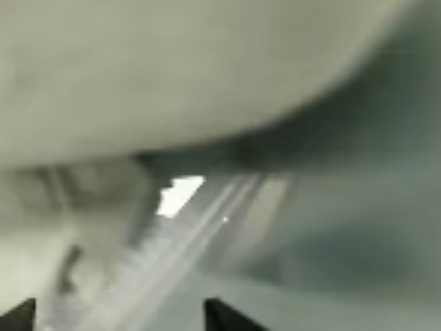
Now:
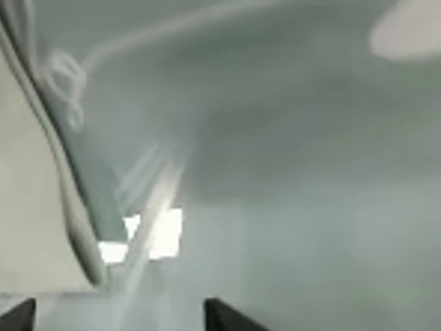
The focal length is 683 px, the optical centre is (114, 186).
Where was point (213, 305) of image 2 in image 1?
on the gripper
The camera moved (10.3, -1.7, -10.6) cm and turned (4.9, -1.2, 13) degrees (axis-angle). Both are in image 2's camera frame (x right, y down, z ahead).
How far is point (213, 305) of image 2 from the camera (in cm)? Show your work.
Match in image 1: it moves with the camera, so can't triangulate
Estimated depth ≈ 19.0 cm
